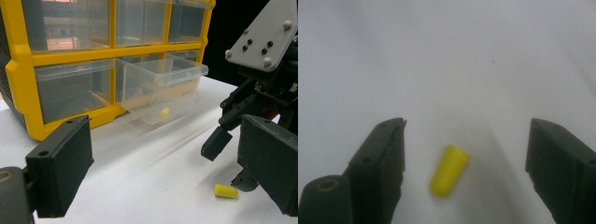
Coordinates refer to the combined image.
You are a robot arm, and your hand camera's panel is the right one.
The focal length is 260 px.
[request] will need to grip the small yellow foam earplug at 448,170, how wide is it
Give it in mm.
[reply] 11 millimetres.
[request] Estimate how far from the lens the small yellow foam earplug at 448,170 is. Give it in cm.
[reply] 12.1 centimetres.
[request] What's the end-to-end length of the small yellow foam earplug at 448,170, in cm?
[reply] 2.4 centimetres.
